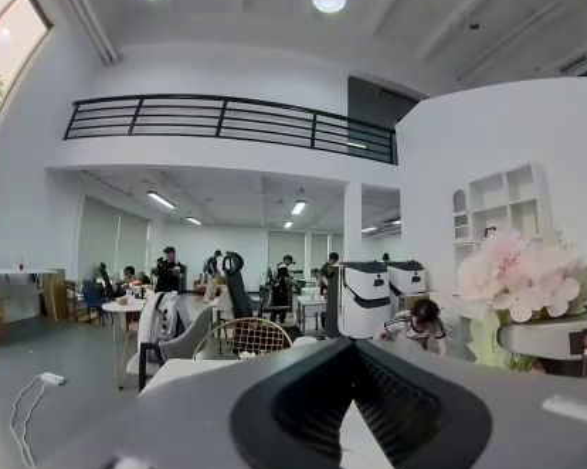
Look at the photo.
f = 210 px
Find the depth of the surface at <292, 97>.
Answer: It's about 12.1 feet away.
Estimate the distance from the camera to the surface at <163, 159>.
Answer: Maybe 10.1 feet.
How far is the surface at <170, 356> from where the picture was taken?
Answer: Around 3.5 feet.
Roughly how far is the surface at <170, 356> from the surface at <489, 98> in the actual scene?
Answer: 12.7 feet or so.
